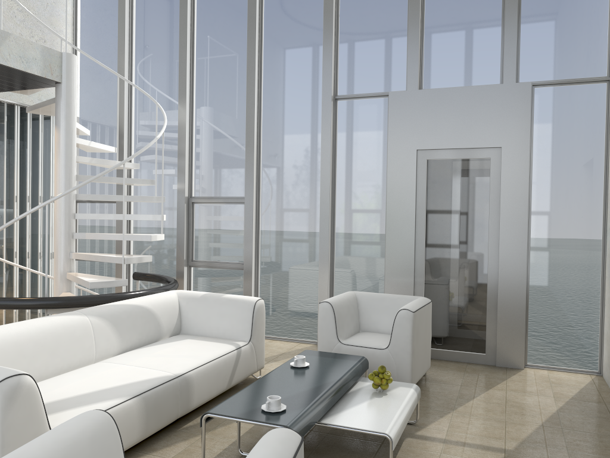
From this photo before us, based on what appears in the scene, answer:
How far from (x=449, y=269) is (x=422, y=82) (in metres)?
1.92

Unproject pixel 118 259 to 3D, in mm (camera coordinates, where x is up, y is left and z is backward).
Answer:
(-279, 1734, -4906)

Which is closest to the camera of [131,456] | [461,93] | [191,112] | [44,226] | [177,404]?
[131,456]

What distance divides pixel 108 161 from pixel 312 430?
12.7 ft

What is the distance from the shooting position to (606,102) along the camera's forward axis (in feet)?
15.8

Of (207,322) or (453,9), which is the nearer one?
(207,322)

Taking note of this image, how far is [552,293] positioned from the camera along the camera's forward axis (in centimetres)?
499

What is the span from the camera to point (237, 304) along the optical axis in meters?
4.46

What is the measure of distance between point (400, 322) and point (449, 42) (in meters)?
2.95

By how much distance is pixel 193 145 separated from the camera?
640cm

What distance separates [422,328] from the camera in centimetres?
433

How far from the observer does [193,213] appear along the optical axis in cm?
641

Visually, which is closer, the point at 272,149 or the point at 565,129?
the point at 565,129

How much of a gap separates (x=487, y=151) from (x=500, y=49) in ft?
3.30

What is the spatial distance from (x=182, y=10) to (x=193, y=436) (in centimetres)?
497

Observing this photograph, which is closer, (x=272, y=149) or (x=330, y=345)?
(x=330, y=345)

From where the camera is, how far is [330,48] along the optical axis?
564cm

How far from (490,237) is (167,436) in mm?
3417

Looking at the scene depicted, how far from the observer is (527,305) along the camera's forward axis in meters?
5.07

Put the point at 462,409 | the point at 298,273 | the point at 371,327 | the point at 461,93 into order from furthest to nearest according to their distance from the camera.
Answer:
1. the point at 298,273
2. the point at 461,93
3. the point at 371,327
4. the point at 462,409

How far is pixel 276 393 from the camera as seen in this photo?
9.87 ft

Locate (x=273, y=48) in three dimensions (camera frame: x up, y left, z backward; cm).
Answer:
(205, 36, -600)

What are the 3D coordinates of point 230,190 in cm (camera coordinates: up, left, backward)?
(45, 87, -623)
